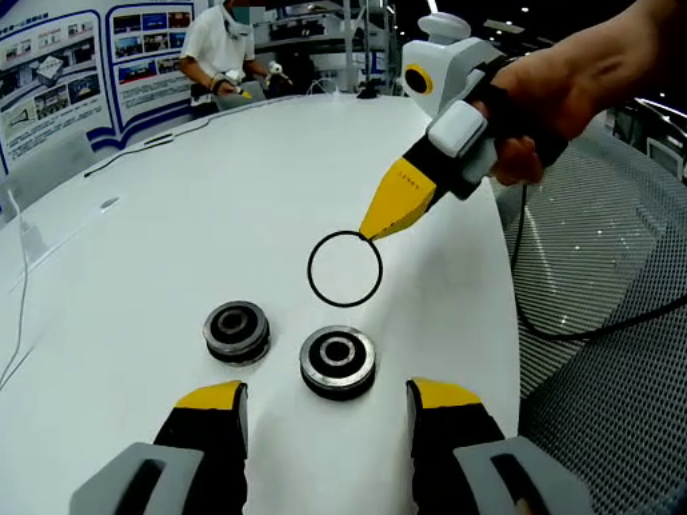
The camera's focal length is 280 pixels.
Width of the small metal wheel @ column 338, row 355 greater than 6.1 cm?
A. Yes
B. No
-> B. No
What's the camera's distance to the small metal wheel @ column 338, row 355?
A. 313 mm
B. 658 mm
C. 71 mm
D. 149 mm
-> D. 149 mm
